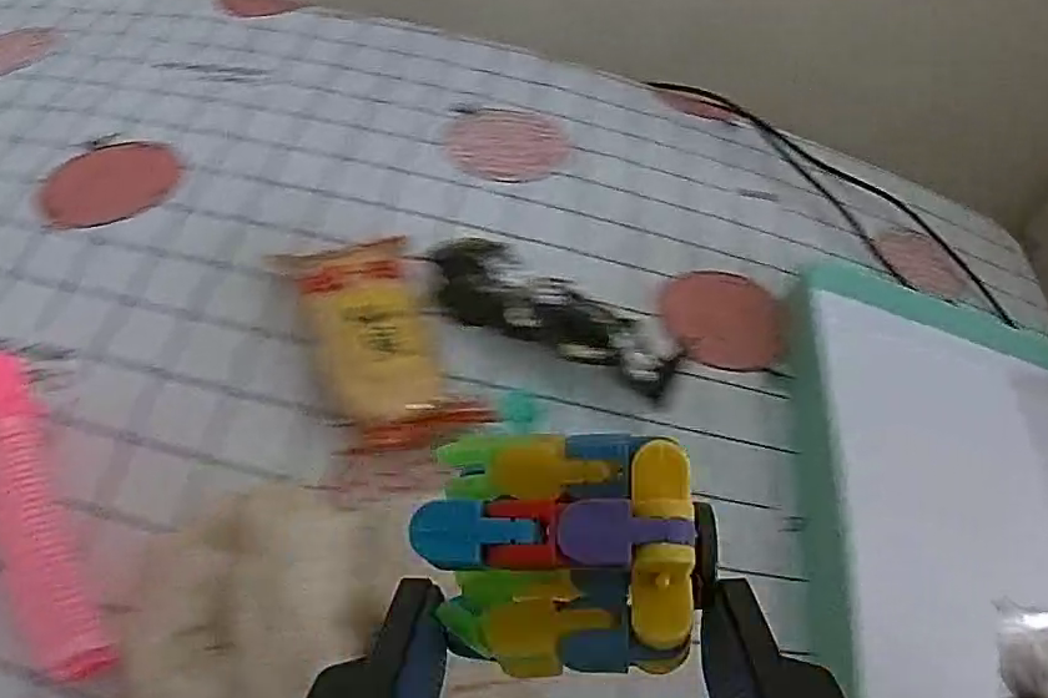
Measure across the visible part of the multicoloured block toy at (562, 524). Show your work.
Actual size ≈ 3.5 cm
Opposite edges: (562, 436), (562, 671)
Size in pixels = 671 - 436 = 235 px
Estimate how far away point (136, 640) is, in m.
0.176
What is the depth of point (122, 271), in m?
0.272
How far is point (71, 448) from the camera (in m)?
0.222
